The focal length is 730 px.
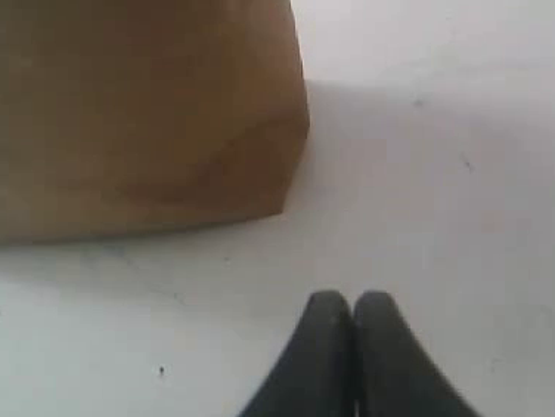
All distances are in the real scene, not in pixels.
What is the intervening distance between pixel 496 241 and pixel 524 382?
0.082m

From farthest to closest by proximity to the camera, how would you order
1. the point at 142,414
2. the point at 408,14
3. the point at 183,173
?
the point at 408,14 > the point at 183,173 > the point at 142,414

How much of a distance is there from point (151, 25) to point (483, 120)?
0.752 feet

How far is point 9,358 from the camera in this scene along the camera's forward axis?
0.341 m

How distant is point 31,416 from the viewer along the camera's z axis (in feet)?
1.036

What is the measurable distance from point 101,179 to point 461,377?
0.187 metres

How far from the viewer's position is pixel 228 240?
0.383 metres

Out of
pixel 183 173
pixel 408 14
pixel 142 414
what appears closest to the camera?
pixel 142 414

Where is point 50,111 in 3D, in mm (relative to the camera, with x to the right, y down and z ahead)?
(-97, -42, 322)

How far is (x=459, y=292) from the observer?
33.5 cm

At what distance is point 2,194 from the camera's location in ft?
1.190

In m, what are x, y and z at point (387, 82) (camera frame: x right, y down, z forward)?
(0.075, -0.086, 0.487)

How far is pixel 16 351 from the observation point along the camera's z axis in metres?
0.344

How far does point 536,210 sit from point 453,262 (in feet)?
0.193

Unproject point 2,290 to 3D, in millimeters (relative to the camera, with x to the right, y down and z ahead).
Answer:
(-134, 39, 375)

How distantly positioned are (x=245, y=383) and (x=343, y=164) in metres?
0.154

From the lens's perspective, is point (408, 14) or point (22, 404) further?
point (408, 14)

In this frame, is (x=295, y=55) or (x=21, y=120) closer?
(x=21, y=120)

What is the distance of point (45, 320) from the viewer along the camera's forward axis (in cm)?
35.6

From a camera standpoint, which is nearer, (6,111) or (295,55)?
(6,111)

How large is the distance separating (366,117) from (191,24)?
181 millimetres

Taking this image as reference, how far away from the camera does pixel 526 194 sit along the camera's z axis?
0.382 m

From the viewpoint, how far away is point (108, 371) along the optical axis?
1.074 ft
